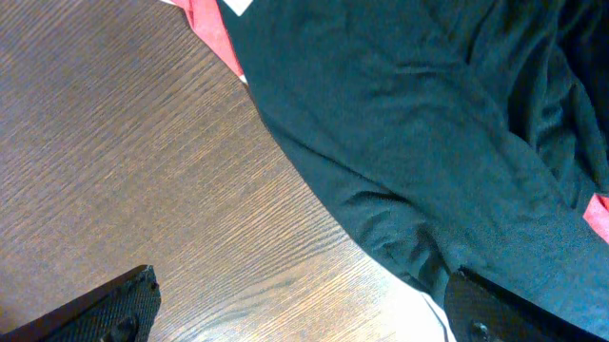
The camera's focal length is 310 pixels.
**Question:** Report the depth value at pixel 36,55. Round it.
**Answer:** 23 cm

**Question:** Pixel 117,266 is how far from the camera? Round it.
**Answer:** 27 cm

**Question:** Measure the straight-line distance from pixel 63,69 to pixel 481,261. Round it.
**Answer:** 38 cm

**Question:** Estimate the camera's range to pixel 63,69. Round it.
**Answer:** 23 cm

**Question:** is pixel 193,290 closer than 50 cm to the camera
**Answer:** yes

